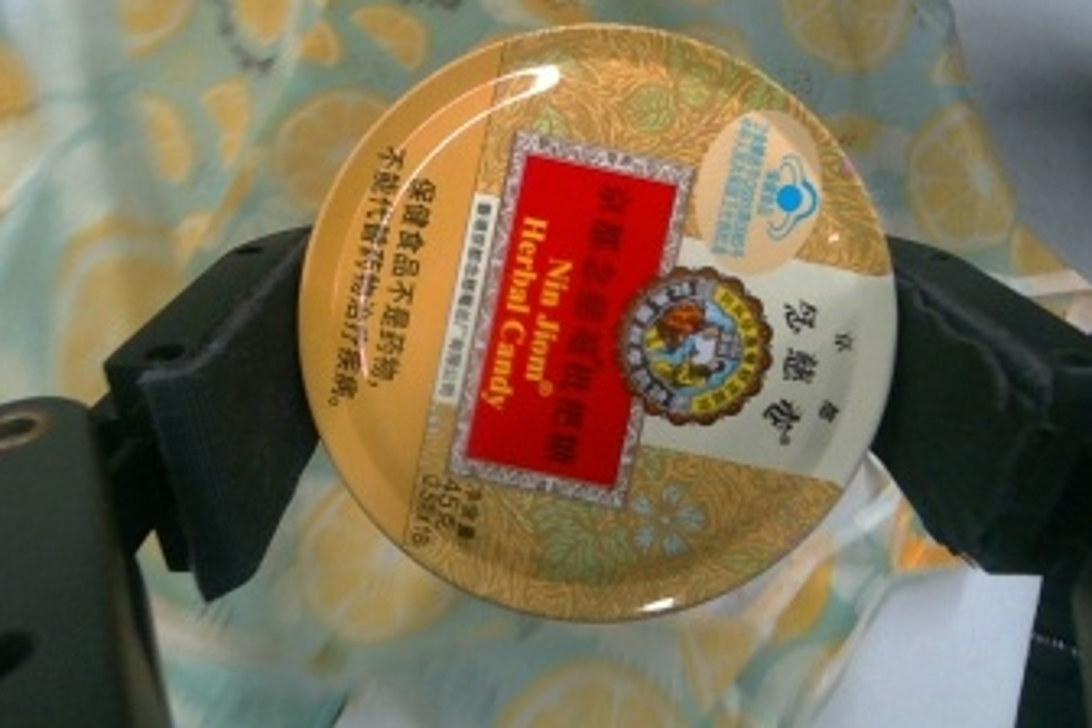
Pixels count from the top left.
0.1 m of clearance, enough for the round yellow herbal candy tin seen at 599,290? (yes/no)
Yes
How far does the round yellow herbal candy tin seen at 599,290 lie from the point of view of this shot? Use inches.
Approx. 2.9 in
